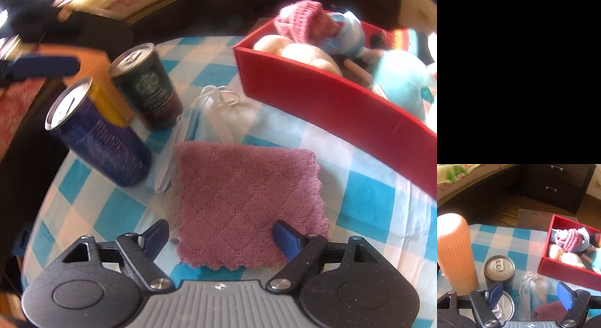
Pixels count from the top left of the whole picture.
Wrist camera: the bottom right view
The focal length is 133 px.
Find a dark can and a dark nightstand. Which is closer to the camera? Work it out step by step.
Dark can: at (499, 270), depth ~ 22.0 cm
Dark nightstand: at (557, 176), depth ~ 87.9 cm
Depths: 22.0 < 87.9
Closer: dark can
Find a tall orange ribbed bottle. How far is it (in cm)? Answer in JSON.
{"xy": [451, 249], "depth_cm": 14.3}
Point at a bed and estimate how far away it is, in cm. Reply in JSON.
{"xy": [442, 169], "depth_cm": 28.5}
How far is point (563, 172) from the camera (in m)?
0.840
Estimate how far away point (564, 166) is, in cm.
80.0
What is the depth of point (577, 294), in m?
0.100
